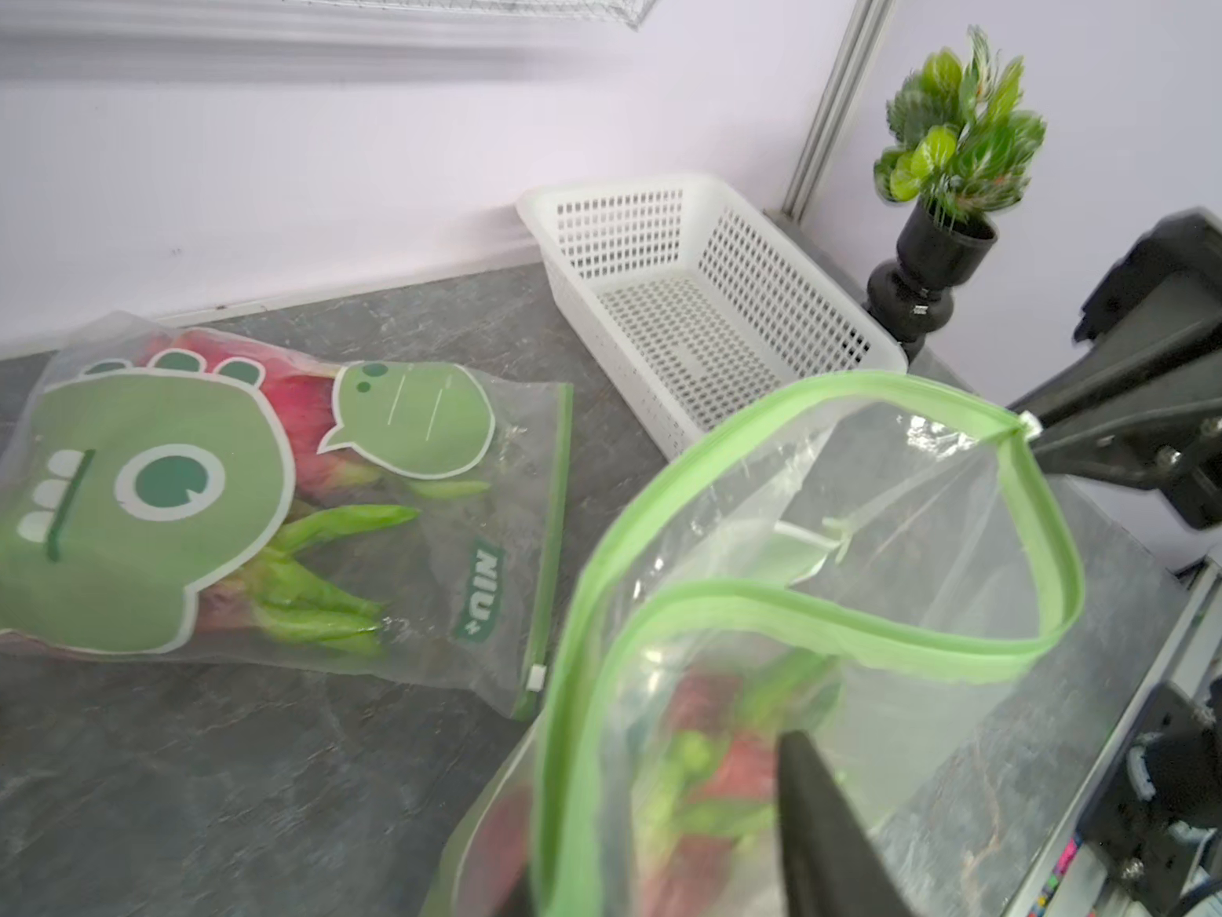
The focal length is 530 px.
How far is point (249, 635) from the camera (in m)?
0.292
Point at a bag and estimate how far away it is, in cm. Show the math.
Position in the image: (236, 498)
Edges: (231, 659), (270, 345)
Span in the image = sqrt((270 - 231)**2 + (659 - 345)**2) = 316 px
True span ~ 18.6 cm
Depth = focal length * true span / span in the image = 530 * 18.6 / 316 = 31.2 cm
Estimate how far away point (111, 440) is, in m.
0.289
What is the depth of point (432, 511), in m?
0.363
